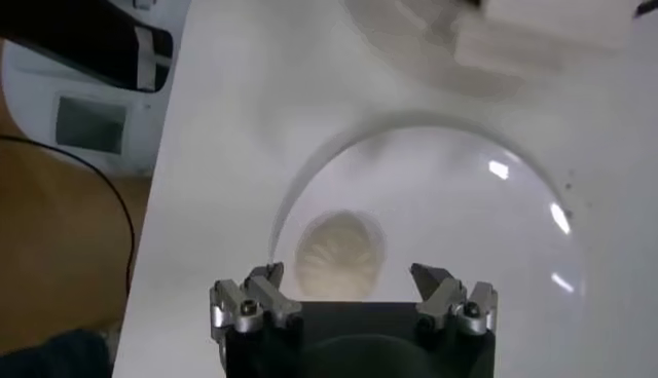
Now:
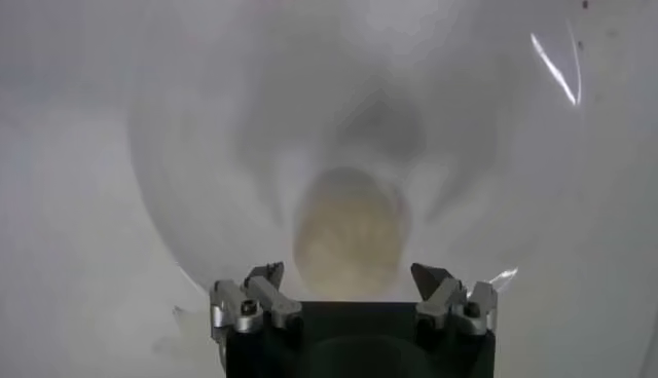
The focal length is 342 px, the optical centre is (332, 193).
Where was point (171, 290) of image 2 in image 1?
out of view
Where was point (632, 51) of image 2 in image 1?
[599, 225]
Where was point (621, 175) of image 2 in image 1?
[612, 313]
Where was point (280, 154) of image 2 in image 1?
hidden
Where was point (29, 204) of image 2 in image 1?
[186, 348]
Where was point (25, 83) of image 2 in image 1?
[195, 265]
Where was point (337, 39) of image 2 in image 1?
[398, 229]
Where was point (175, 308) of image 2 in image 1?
out of view
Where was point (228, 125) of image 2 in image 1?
[326, 288]
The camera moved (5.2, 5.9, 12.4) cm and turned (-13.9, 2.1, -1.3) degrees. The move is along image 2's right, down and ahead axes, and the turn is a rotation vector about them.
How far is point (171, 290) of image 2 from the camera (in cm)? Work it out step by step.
Match in image 1: out of view, so can't triangulate
Depth by eye: about 25.8 cm
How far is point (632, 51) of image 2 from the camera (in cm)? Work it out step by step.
Match in image 1: (599, 225)
Lens distortion: small
Corrected for the turn = (599, 225) rotated by (13.9, -2.1, 1.3) degrees = (581, 148)
Shift in y = 148 - 51 = 97 px
Pixels from centre = 148 - 193 = -45 px
Depth = (focal length * move down - pixels from centre * move ahead) / shift = (342 * 5.9 - (-45) * 12.4) / 97 = (2017.8 - (-558)) / 97 = 2575.8 / 97 = 26.6 cm
